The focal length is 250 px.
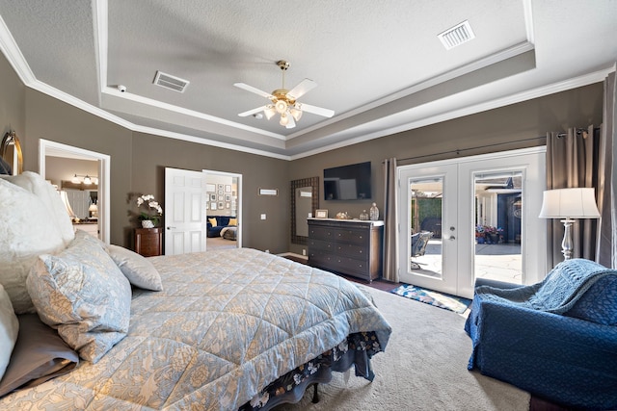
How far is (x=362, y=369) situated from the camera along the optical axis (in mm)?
1736

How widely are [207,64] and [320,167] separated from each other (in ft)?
10.6

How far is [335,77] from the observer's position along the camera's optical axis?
3.10 m

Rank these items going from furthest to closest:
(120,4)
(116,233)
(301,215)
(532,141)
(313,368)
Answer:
(301,215), (116,233), (532,141), (120,4), (313,368)

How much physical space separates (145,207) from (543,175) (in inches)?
225

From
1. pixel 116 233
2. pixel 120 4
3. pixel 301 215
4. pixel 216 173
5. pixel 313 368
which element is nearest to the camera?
pixel 313 368

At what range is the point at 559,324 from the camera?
1.59 meters

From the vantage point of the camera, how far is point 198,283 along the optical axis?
1.64m

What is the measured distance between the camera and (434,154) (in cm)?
377

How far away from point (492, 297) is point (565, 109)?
2.32 meters

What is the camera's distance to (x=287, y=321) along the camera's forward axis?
132 cm

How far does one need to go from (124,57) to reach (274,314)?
3.10 m

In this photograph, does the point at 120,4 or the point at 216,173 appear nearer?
the point at 120,4

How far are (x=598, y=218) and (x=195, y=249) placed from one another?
17.9 feet

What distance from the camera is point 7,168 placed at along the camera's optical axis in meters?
1.88

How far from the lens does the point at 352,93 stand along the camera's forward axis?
355cm

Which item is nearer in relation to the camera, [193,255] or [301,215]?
[193,255]

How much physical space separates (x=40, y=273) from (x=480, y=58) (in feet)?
12.5

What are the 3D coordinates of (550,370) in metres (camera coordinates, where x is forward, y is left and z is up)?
(1.63, -1.60, -1.09)

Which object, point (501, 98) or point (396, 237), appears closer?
point (501, 98)

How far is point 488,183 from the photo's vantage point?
3285mm

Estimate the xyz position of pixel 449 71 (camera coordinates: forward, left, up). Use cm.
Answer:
(295, -168, 160)

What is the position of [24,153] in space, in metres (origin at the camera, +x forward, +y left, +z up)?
(2.77, 3.18, 0.58)
